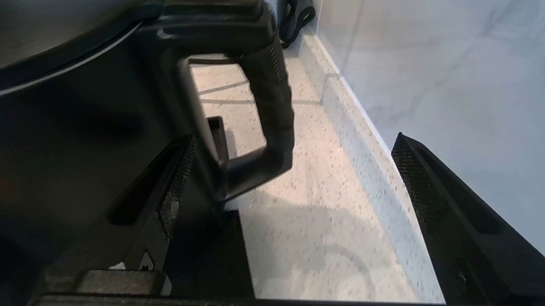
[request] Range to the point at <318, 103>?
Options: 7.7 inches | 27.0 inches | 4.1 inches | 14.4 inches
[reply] 14.4 inches
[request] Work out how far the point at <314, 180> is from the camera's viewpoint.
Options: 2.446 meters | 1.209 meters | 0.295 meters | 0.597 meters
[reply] 0.295 meters
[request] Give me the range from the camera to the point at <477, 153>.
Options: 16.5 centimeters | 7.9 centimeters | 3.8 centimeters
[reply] 16.5 centimeters
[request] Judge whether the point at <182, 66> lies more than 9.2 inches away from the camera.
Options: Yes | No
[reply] No
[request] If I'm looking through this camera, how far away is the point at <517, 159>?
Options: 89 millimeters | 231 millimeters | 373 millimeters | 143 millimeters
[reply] 143 millimeters
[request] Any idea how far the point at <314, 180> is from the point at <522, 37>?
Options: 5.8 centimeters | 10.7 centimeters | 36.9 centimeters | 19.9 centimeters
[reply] 19.9 centimeters
